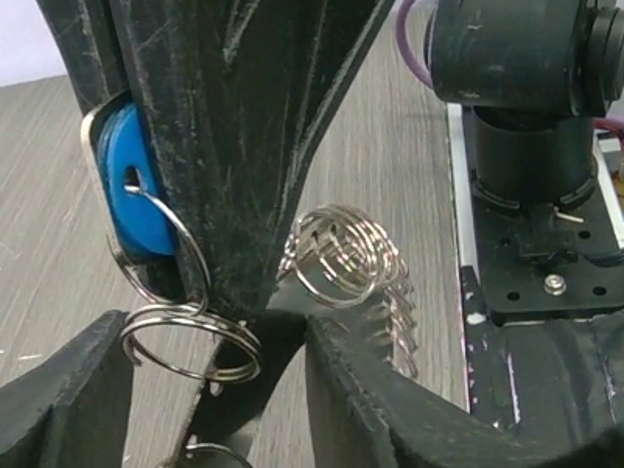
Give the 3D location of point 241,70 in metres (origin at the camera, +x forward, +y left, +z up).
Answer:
(0.092, 0.010, 0.022)

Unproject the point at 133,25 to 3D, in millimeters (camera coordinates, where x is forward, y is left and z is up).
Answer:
(82, 22, 26)

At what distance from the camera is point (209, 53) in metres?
0.09

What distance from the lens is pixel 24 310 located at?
447 mm

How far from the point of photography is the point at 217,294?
0.10 m

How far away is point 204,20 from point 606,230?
0.34 metres

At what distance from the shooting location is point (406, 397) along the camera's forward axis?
0.10 metres

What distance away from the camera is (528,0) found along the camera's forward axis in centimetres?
31.0

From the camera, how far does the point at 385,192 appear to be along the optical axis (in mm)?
458

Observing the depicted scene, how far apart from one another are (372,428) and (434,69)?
0.913ft

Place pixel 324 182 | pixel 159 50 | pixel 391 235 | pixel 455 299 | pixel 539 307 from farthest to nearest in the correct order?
pixel 324 182 > pixel 391 235 > pixel 455 299 > pixel 539 307 > pixel 159 50

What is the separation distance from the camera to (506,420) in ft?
1.06

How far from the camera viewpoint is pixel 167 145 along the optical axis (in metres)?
0.09

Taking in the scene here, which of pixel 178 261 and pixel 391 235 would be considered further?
pixel 391 235

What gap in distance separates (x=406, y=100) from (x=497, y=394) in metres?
0.27

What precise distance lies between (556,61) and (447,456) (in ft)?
0.89

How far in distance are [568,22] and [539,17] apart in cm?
1.2

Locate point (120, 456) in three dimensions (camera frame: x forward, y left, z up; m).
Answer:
(0.130, 0.039, -0.045)

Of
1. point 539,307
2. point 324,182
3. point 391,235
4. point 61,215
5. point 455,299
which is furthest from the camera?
point 61,215

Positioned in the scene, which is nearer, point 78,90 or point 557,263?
point 78,90

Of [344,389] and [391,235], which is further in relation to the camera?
[391,235]

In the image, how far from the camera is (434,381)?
0.34 meters

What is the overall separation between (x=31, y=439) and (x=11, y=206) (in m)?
0.52
